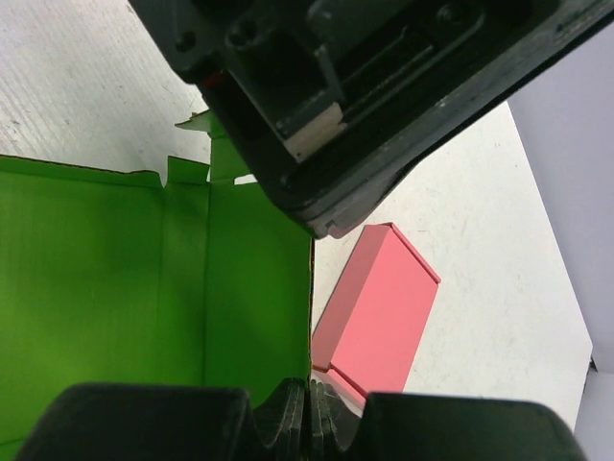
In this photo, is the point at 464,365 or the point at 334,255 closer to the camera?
the point at 334,255

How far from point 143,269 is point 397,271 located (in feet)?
0.617

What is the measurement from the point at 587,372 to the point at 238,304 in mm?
746

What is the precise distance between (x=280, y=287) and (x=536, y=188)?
57.0 centimetres

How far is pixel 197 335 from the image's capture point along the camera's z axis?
182mm

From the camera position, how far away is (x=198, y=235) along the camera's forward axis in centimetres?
18.9

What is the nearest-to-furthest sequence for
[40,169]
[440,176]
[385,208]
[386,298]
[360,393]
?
[40,169]
[360,393]
[386,298]
[385,208]
[440,176]

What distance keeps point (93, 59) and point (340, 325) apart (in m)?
0.210

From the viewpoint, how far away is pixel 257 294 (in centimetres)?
15.5

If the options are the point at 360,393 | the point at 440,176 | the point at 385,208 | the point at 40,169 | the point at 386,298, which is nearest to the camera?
the point at 40,169

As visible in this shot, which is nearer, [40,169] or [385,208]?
[40,169]

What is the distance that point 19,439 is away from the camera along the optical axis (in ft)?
0.506

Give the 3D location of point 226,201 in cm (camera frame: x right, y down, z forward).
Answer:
(-3.5, -1.3, 17.1)

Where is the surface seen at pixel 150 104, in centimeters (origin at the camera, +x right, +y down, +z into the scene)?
(-8.5, -6.8, 20.5)

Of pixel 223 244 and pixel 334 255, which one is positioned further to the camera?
pixel 334 255

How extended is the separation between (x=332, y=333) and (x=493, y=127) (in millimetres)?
389

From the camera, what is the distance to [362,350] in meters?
0.260

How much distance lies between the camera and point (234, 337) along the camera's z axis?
0.537 feet

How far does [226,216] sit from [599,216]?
0.640 meters

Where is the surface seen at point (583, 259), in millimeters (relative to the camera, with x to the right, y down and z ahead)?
(475, 52, 636)

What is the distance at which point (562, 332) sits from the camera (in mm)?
600

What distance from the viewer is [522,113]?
54.3 centimetres

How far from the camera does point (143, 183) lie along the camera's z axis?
188 mm
